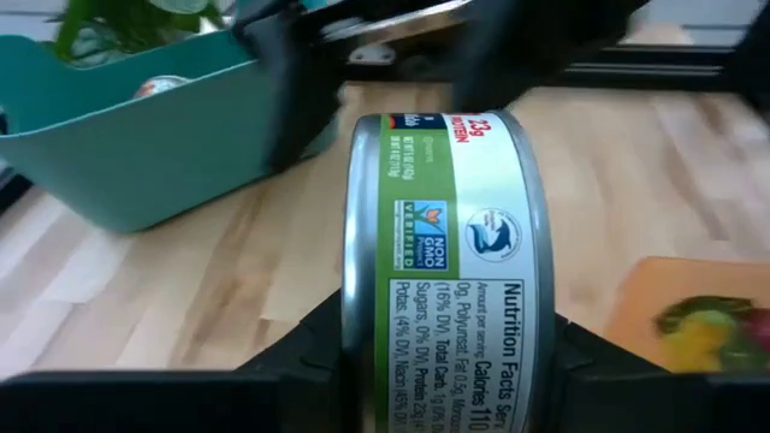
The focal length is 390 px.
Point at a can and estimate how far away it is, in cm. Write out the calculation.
Position in the image: (448, 276)
Edges: (344, 271), (552, 271)
Size in the image = 552 − 344 = 208 px
True size ≈ 3.4 cm
Depth = focal length × true size ÷ size in the image = 390 × 3.4 ÷ 208 = 6.4 cm
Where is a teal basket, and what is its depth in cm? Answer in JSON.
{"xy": [132, 158], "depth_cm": 27.0}
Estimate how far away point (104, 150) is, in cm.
25.7
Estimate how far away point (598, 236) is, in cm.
31.7
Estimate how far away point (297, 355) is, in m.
0.06
